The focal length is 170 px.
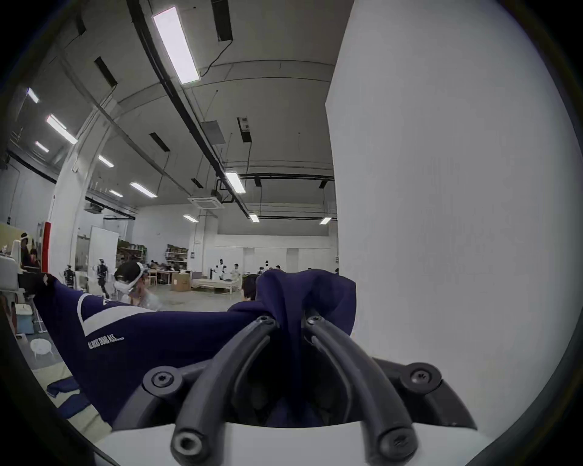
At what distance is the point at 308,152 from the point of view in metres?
5.882

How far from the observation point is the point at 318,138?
510.9 cm

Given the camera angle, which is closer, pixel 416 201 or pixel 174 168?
pixel 416 201

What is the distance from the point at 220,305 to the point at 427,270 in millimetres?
5939

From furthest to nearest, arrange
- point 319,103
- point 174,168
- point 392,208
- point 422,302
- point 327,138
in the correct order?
point 174,168
point 327,138
point 319,103
point 392,208
point 422,302

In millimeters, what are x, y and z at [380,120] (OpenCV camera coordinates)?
(419, -533, 634)

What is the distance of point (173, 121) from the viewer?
3.719 meters

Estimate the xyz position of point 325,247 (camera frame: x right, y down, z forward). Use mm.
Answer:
(1761, 747, 8981)

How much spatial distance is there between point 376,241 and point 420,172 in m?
0.384

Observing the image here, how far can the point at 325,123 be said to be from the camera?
14.539ft

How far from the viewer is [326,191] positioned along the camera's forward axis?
911.9cm

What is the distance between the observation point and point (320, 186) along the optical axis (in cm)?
859.3

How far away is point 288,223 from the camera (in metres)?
9.063

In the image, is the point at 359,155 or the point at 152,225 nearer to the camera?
the point at 359,155

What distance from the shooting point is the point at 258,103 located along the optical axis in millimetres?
3718

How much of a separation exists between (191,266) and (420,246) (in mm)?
9648

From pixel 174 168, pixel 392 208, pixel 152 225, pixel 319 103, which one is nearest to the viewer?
pixel 392 208

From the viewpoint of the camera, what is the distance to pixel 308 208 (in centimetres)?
968.2

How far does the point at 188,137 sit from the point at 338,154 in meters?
5.705

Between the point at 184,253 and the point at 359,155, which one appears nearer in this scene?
the point at 359,155

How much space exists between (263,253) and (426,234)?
8473 millimetres

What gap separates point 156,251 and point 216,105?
853.2 centimetres

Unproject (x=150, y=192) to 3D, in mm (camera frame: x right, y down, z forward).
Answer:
(-4747, -1395, 4454)
